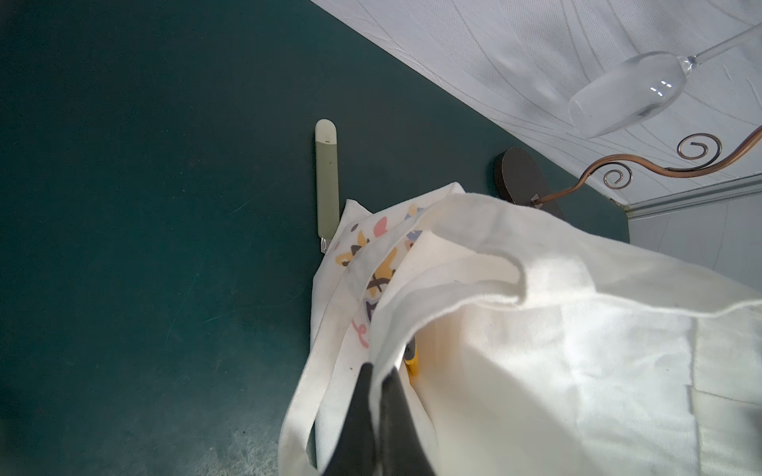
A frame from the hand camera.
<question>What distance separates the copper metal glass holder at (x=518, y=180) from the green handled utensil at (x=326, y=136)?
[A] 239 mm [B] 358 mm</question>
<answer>B</answer>
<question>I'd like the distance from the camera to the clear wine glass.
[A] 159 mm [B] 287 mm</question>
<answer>B</answer>
